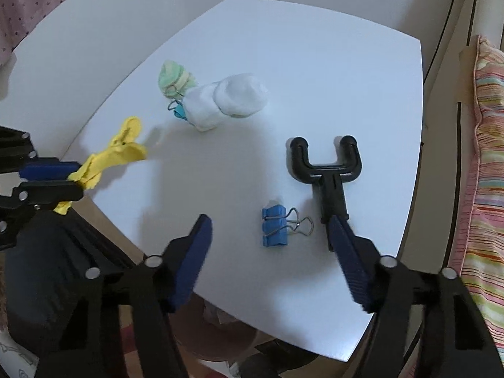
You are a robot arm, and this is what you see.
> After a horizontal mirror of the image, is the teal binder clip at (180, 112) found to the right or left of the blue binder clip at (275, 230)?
right
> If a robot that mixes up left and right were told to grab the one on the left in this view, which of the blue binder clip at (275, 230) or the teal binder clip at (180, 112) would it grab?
the blue binder clip
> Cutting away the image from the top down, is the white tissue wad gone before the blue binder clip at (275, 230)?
yes
